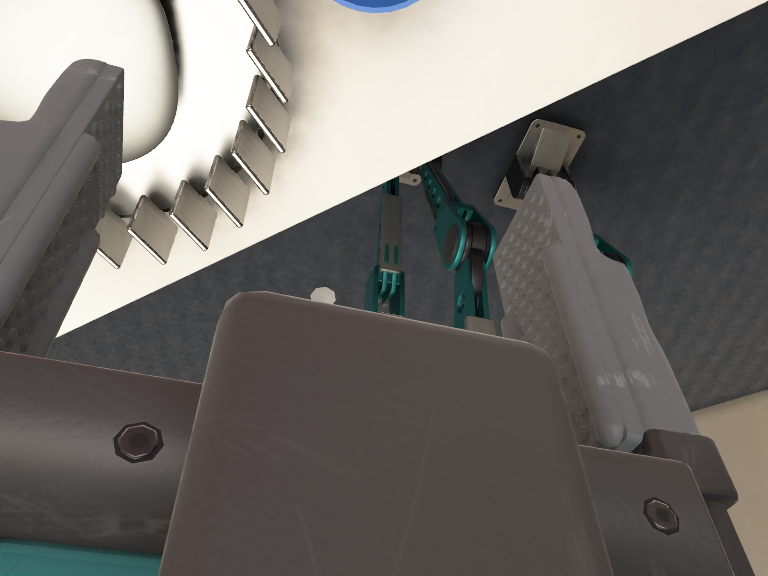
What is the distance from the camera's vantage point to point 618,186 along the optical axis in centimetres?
137.8

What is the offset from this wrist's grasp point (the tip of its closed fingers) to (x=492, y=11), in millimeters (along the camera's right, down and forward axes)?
(82, -149, 259)

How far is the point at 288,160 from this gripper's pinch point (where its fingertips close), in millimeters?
343

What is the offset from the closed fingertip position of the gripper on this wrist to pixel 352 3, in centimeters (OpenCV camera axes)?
(-0.5, -13.2, 20.8)

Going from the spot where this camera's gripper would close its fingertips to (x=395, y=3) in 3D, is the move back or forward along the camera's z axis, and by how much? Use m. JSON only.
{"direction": "forward", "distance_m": 0.210}

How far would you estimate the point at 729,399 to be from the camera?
190.2 cm

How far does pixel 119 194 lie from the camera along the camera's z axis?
495 mm

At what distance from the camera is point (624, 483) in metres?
0.081

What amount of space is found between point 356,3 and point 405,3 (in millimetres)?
28

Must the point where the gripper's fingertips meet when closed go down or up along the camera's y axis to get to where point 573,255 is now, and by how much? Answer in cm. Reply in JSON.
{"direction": "down", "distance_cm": 2.1}

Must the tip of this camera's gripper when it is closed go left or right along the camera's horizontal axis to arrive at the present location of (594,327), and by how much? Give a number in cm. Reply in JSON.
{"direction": "right", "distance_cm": 5.1}

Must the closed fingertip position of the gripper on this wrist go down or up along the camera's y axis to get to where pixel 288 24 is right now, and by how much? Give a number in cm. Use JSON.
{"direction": "up", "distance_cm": 14.2}

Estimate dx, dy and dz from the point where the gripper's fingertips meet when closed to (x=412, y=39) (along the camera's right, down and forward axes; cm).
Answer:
(3.1, -13.6, 27.1)

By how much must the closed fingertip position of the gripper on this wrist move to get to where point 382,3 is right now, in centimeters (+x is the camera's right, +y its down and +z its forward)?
(1.2, -13.4, 21.3)

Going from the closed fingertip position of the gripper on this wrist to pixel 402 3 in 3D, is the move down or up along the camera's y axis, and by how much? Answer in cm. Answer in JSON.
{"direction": "up", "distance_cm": 13.2}

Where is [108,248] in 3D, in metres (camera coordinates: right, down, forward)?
(-0.206, -0.030, 0.486)

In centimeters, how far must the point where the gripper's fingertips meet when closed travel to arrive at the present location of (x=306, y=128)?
32.8

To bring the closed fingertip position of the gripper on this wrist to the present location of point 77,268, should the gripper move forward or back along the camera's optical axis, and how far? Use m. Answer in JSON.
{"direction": "back", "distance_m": 0.032}
